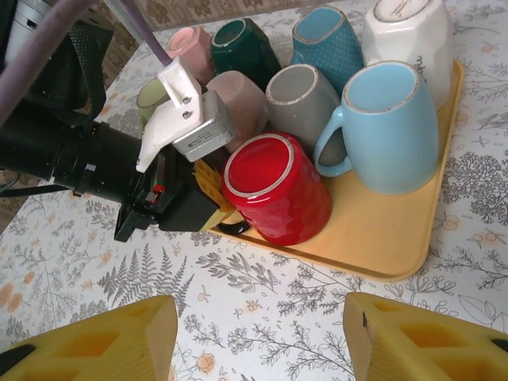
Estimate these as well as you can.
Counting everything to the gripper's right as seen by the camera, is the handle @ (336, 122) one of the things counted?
yes

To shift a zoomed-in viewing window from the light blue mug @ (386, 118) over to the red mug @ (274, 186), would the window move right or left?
left

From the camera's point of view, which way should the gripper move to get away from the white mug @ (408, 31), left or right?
left

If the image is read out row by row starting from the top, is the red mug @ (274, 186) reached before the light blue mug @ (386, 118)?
no

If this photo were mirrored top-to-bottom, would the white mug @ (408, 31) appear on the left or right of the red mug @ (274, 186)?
right

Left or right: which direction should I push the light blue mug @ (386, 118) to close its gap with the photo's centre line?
left

